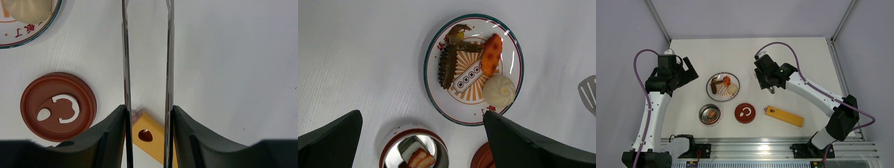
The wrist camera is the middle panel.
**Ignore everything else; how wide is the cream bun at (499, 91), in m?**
0.057 metres

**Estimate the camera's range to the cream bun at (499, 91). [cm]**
37.0 centimetres

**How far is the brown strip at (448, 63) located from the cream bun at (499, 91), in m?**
0.104 metres

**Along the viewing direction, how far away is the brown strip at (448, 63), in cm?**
35.7 centimetres

